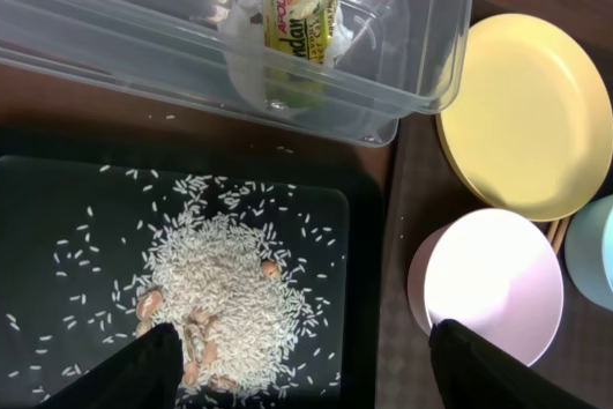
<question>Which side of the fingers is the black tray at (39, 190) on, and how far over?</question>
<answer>172 mm to the left.</answer>
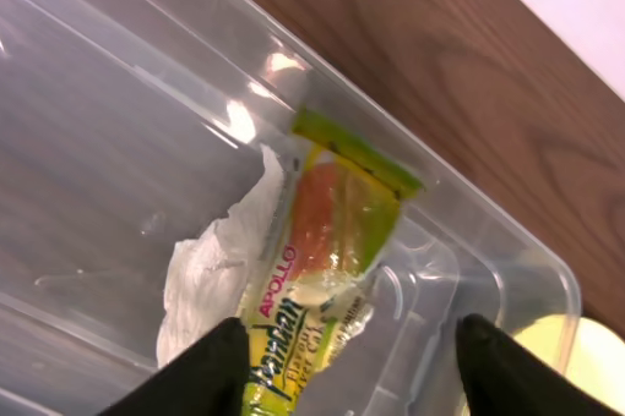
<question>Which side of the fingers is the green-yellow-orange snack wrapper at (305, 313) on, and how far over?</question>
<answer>17 mm to the left.</answer>
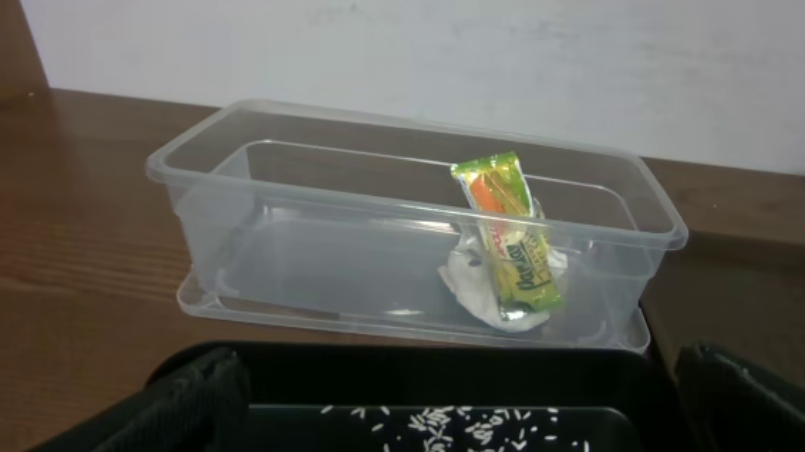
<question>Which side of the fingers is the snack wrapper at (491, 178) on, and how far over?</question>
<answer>26 mm to the right.</answer>
